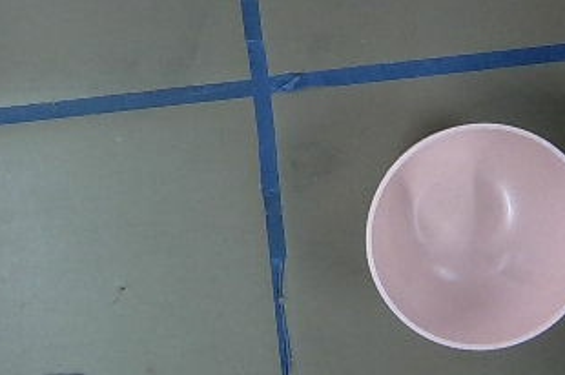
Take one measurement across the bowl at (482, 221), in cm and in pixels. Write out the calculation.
Actual span ≈ 12.1 cm
Edge pixels: (482, 124), (482, 348)
Span in the image = 348 - 124 = 224 px
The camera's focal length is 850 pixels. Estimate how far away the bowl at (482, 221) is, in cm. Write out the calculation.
Depth = focal length · actual span / span in the image = 850 · 12.1 / 224 = 45.9 cm
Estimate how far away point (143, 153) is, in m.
0.487
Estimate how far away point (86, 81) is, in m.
0.483
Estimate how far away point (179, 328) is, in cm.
49.8
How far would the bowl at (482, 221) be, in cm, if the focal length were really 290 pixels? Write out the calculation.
Depth = focal length · actual span / span in the image = 290 · 12.1 / 224 = 15.7 cm
